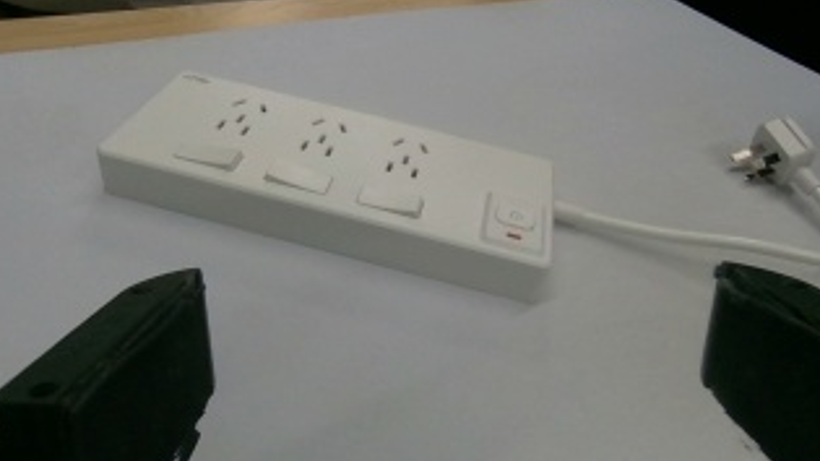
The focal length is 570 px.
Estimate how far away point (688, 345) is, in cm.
26.0
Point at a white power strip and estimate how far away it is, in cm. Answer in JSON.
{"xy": [350, 183], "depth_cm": 26.6}
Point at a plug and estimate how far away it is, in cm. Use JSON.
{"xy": [779, 154], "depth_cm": 35.6}
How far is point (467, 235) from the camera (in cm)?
25.3
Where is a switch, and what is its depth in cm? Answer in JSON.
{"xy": [290, 173], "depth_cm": 26.3}
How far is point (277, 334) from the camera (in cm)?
23.0
